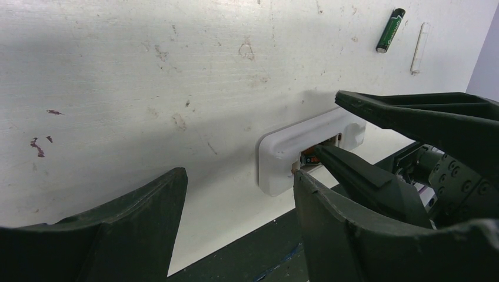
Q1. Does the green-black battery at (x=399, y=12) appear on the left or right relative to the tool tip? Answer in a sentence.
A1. I'm going with right.

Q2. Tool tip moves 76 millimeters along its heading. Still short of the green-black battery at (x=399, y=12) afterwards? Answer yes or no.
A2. Yes.

